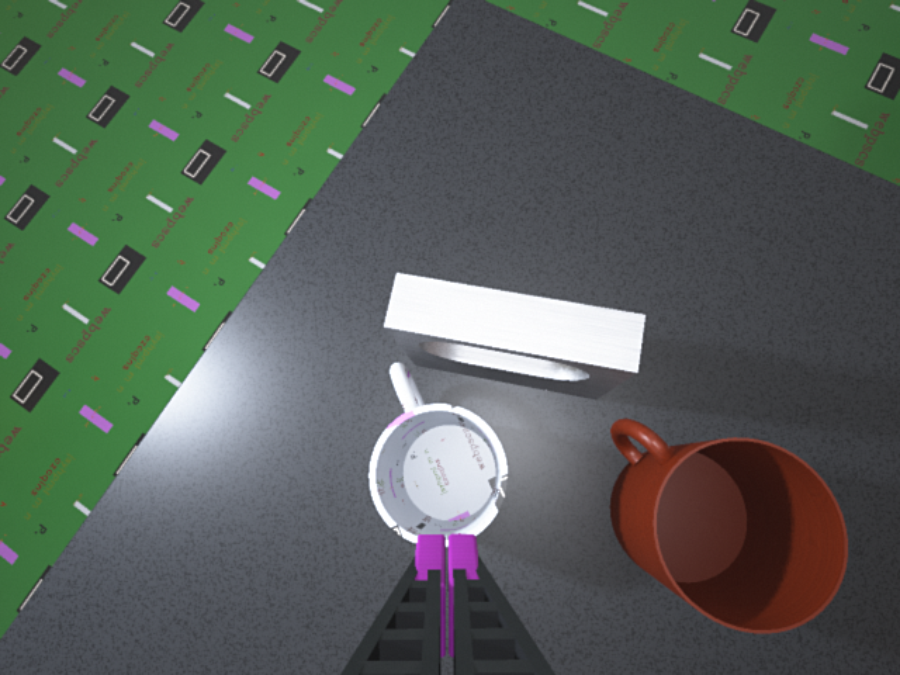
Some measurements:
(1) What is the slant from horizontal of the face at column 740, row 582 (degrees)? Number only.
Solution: 90
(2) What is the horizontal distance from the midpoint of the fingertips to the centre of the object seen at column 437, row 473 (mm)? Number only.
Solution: 29
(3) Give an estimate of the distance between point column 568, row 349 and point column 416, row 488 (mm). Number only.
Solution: 171
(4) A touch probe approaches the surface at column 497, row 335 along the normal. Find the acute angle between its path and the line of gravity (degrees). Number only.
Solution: 0
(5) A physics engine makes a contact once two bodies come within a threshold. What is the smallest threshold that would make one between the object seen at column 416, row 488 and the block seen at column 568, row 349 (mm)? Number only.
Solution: 7
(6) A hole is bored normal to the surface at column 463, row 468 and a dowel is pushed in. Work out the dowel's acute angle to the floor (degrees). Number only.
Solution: 90
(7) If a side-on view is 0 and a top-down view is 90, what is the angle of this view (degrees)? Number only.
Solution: 76
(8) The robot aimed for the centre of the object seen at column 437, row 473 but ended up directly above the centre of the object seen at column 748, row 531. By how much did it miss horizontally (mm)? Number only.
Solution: 160
